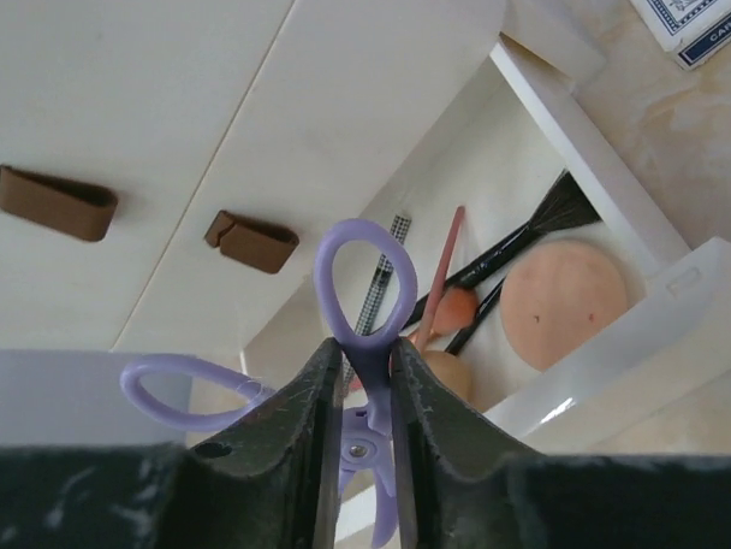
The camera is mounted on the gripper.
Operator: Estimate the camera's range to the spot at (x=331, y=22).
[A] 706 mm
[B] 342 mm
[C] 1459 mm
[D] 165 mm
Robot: [D]
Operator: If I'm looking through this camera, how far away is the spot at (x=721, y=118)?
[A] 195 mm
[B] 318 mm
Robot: [A]
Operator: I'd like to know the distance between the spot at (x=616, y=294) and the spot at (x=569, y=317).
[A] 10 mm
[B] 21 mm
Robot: [B]
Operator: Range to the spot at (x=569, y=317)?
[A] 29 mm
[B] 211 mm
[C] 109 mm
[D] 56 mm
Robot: [B]
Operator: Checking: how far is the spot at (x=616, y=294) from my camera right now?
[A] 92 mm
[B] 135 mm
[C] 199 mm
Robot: [C]
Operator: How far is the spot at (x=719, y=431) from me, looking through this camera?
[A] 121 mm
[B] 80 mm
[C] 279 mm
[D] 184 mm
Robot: [D]
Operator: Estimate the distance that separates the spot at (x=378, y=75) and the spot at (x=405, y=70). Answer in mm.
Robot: 11 mm
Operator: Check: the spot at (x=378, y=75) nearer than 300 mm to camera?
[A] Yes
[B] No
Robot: [A]
